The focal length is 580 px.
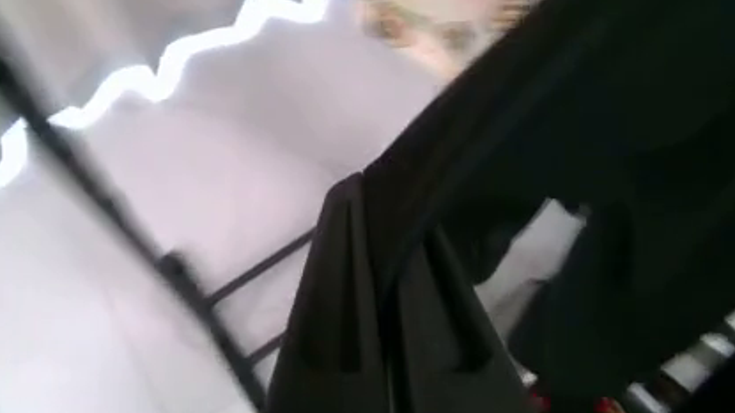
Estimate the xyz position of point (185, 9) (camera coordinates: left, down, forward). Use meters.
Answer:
(0.462, -0.497, 1.424)

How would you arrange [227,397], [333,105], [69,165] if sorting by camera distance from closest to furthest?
[69,165], [227,397], [333,105]

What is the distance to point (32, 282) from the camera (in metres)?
1.11

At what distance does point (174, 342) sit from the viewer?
107.7cm

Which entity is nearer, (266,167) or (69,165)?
(69,165)

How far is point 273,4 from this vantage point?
1.48m

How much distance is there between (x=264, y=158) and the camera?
1.28m

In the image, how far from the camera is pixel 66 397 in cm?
102.4

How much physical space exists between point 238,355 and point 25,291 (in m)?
0.46

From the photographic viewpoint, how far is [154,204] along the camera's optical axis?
1.21 metres

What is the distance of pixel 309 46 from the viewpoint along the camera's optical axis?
142.4cm

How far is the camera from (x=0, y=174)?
119.9cm

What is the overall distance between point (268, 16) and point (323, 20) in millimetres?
140

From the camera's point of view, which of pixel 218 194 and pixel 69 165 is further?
pixel 218 194

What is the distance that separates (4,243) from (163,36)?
2.020 feet

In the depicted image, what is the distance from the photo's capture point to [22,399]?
40.05 inches

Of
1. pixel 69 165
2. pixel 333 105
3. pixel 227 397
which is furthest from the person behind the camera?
pixel 333 105

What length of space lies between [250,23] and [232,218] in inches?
21.28

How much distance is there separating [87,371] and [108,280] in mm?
178

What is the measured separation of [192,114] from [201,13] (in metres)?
0.31

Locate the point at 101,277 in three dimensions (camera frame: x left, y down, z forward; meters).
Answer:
(0.536, 0.143, 1.122)

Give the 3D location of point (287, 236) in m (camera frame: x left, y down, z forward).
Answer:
(0.169, 0.063, 1.203)

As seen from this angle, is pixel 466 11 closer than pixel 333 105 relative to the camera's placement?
Yes
